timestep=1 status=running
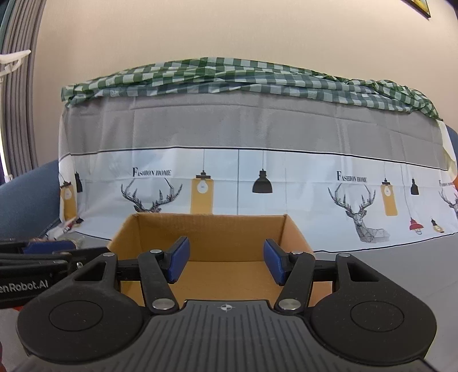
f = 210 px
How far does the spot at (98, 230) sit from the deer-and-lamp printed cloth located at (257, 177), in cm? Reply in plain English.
47 cm

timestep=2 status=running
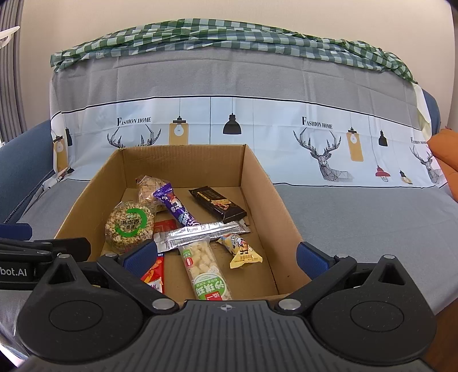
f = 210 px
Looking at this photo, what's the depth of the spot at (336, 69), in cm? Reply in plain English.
64 cm from the camera.

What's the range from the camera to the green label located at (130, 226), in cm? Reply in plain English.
Roughly 31 cm from the viewpoint.

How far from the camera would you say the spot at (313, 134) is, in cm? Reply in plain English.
About 66 cm.

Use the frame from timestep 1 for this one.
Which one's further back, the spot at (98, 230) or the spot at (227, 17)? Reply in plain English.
The spot at (227, 17) sits farther back.

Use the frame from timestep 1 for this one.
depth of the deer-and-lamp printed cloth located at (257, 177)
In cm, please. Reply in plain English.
The depth is 60 cm.

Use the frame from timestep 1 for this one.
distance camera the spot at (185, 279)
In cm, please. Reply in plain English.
Looks like 35 cm.

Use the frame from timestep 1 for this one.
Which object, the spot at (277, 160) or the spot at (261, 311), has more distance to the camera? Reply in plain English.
The spot at (277, 160), by depth.

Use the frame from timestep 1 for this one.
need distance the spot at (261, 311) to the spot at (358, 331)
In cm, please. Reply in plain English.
Roughly 3 cm.

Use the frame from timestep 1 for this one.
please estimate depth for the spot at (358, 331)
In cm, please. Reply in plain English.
4 cm, roughly.

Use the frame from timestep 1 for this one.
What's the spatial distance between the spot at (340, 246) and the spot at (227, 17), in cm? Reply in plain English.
Estimated: 89 cm.

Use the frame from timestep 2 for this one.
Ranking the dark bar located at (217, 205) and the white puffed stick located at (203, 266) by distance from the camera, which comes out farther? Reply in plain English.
The dark bar, by depth.

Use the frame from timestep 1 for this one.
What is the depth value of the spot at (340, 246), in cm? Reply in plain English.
The depth is 50 cm.

